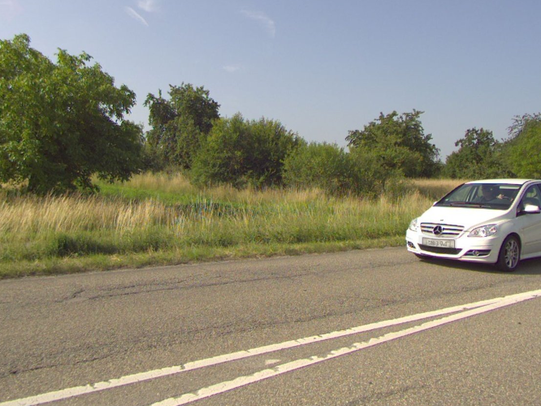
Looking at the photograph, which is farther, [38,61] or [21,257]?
[38,61]

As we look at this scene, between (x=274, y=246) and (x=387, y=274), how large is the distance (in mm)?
2651

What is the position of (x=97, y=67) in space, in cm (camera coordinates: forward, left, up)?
(2099, 795, 600)

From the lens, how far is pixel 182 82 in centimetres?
4982

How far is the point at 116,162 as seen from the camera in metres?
21.2

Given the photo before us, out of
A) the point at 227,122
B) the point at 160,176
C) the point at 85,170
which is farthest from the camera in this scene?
the point at 160,176

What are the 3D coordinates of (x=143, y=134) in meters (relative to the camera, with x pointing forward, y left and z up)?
(48.09, 13.08, 6.78)

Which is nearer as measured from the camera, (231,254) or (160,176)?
(231,254)

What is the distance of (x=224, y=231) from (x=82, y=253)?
380 centimetres

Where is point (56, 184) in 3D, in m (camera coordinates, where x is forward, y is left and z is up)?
(18.89, 8.82, 0.72)

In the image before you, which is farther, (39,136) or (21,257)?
(39,136)

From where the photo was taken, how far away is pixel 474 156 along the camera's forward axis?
81.0 m

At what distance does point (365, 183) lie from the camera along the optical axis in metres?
31.7

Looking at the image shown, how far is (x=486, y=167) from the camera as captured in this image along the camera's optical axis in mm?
67809

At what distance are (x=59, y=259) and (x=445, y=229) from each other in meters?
7.30

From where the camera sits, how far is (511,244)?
923 cm

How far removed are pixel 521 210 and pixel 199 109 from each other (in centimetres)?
4435

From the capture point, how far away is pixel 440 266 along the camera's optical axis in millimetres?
8676

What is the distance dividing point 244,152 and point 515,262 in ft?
92.7

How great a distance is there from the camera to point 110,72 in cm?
2205

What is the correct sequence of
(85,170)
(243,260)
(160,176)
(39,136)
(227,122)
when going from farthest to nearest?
(160,176), (227,122), (85,170), (39,136), (243,260)

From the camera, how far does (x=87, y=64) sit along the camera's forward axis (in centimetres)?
2103

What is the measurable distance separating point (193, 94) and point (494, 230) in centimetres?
4231
